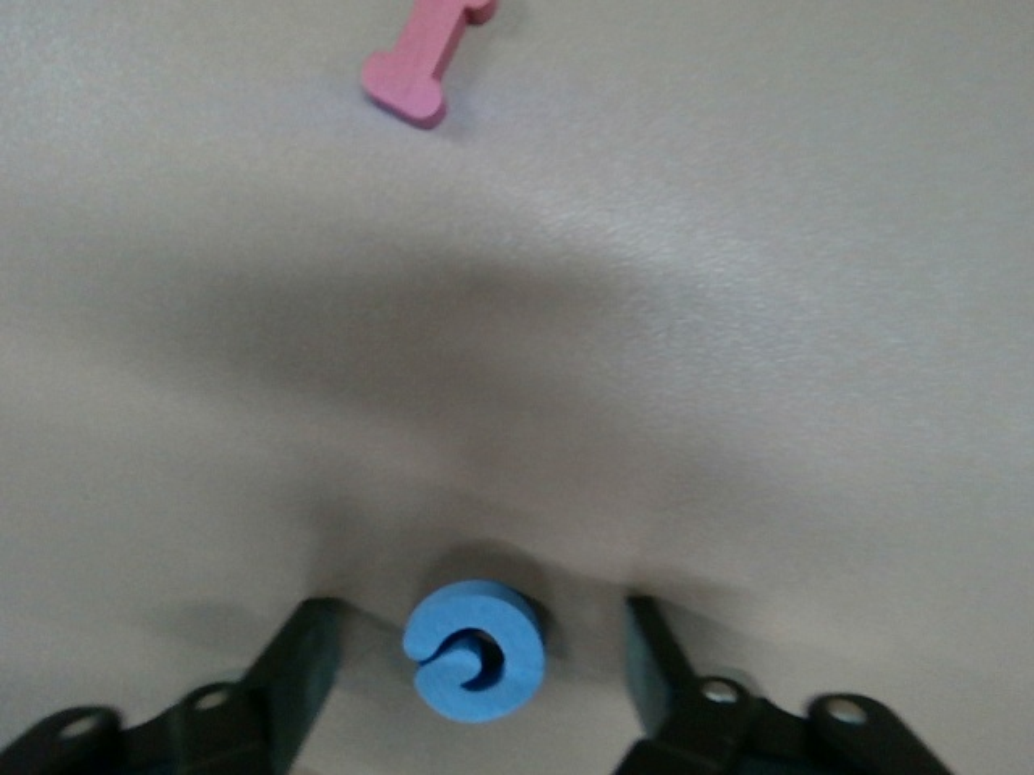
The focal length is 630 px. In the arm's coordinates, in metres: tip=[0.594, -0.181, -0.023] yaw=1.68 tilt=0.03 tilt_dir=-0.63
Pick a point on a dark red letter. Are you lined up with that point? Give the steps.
Dark red letter: at (425, 62)
Spot straight below the gripper: (479, 617)
Offset right in the picture ≈ -0.006 m
Offset up in the picture ≈ 0.128 m
Picture right, in the arm's axes = (cos(yaw), sin(yaw)) = (cos(1.68), sin(1.68)) = (-0.109, 0.994)
Picture up, in the arm's axes = (-sin(yaw), cos(yaw)) = (-0.994, -0.109)
Move = offset right × picture right + offset up × picture up = -0.006 × (-0.109, 0.994) + 0.128 × (-0.994, -0.109) = (-0.127, -0.020) m
New position = tip + move = (0.594, -0.181) + (-0.127, -0.020) = (0.467, -0.201) m
Length of the move = √((-0.127)² + (-0.020)²) = 0.129 m
Lined up (within 0.02 m)? 0.129 ≥ 0.02, so no
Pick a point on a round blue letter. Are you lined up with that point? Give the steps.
Round blue letter: at (474, 648)
Spot straight below the gripper: (479, 617)
Offset right in the picture ≈ 0.002 m
Offset up in the picture ≈ 0.007 m (measured parallel to the ground, though from here the point appears below the landing spot)
Picture right, in the arm's axes = (cos(yaw), sin(yaw)) = (cos(1.68), sin(1.68)) = (-0.109, 0.994)
Picture up, in the arm's axes = (-sin(yaw), cos(yaw)) = (-0.994, -0.109)
Move = offset right × picture right + offset up × picture up = 0.002 × (-0.109, 0.994) + 0.007 × (-0.994, -0.109) = (-0.007, 0.001) m
New position = tip + move = (0.594, -0.181) + (-0.007, 0.001) = (0.587, -0.180) m
Length of the move = √((-0.007)² + 0.001²) = 0.007 m
Lined up (within 0.02 m)? 0.007 < 0.02, so yes
